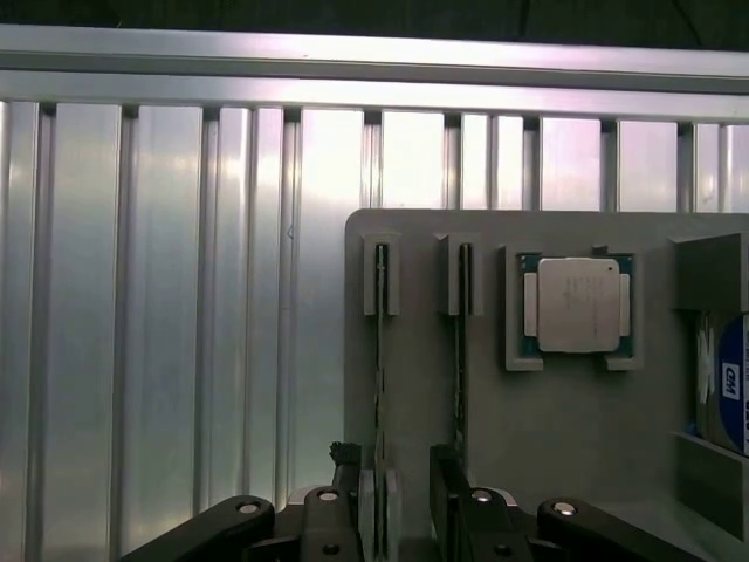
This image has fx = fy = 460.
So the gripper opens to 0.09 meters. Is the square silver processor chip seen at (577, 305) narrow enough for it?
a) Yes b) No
a

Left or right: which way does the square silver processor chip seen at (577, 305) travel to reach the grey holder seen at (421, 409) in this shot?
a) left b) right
a

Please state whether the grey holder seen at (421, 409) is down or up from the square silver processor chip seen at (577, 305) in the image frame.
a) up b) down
b

